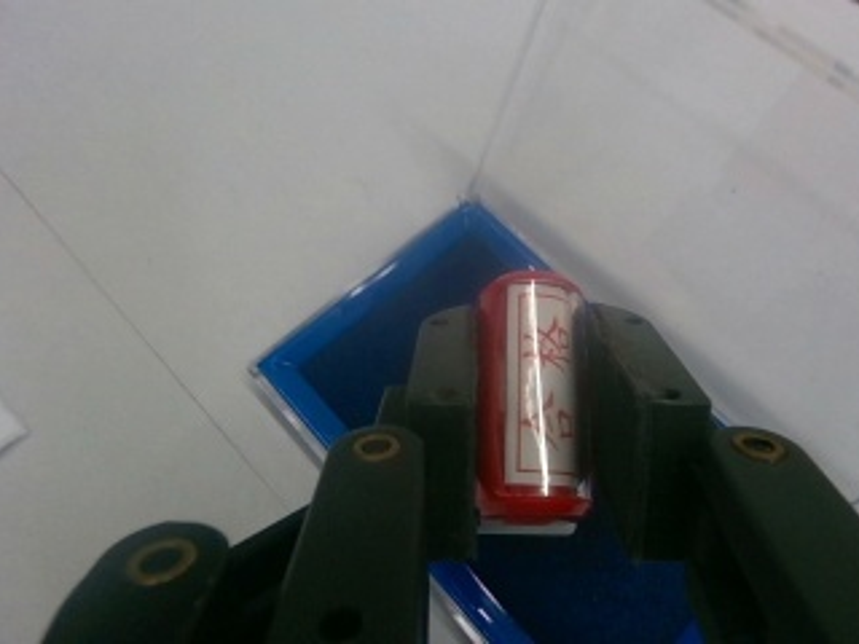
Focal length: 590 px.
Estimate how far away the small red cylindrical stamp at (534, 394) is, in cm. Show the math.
Real span ≈ 4.0 cm
Edges: (534, 272), (534, 524)
Apparent span = 524 - 272 = 252 px
Distance from the camera = focal length × real span / apparent span = 590 × 4.0 / 252 = 9.4 cm
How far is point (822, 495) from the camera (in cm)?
6.2
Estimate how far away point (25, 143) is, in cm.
21.2
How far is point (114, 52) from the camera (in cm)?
23.0
